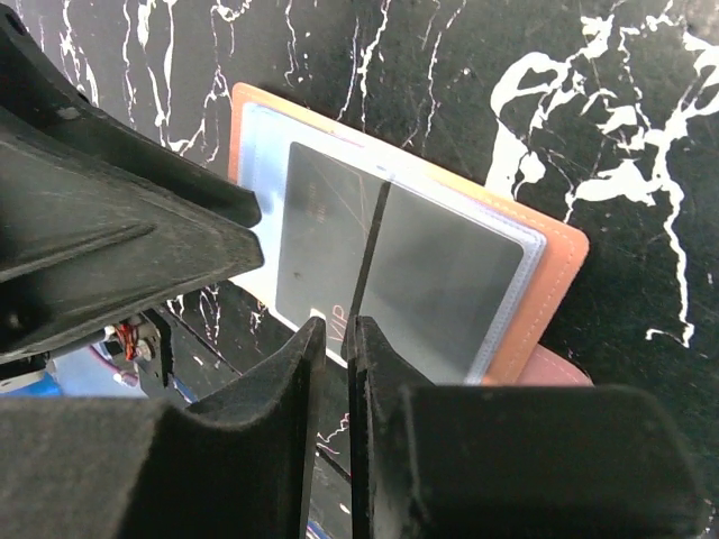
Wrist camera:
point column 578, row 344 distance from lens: 5.4 inches
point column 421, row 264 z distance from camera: 6.1 inches
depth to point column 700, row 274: 4.4 inches
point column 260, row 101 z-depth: 7.4 inches
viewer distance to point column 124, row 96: 10.8 inches
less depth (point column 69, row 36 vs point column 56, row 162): point column 56, row 162
